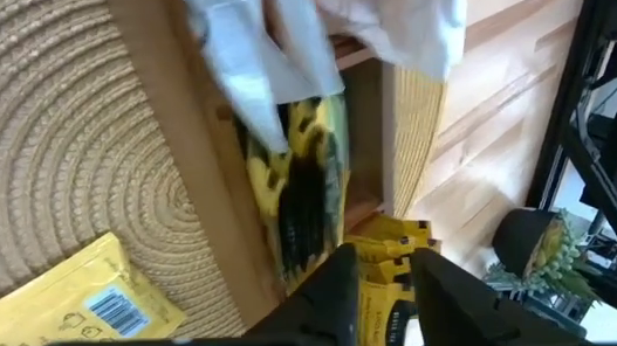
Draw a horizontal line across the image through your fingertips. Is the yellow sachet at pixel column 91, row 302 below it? Yes.
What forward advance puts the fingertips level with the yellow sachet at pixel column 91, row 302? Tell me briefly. 2.5 cm or so.
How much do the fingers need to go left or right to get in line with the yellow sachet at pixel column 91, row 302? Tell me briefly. 11.2 cm left.
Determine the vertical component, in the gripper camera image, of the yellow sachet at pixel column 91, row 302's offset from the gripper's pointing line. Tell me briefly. Around 3.2 cm down, I think.
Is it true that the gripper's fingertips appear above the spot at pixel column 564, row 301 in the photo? Yes.
